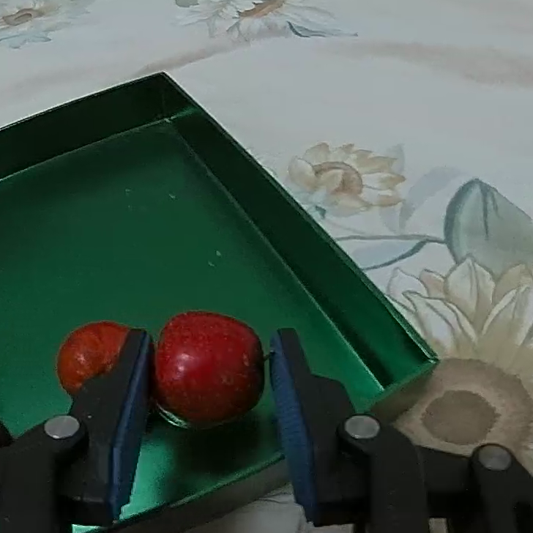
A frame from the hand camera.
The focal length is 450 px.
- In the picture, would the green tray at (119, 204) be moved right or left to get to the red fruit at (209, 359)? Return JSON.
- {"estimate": "right"}
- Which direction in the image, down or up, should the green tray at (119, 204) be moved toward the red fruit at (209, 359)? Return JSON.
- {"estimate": "down"}
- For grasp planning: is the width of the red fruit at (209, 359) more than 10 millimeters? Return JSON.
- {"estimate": true}
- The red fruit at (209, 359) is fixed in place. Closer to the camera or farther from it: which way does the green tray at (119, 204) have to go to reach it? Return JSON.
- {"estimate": "closer"}
